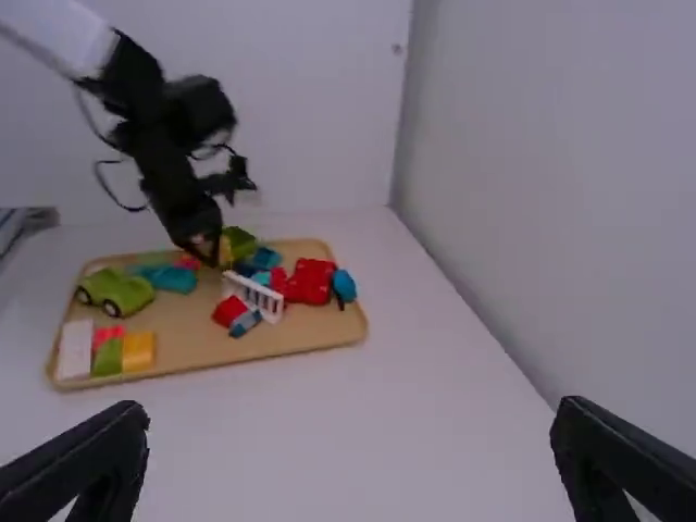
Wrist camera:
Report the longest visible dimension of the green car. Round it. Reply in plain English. Roughly 0.09 m at its longest.
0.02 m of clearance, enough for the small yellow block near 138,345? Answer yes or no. No
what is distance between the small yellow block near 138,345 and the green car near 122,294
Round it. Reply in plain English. About 0.10 m, straight-line.
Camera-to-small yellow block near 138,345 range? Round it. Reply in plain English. Roughly 0.49 m.
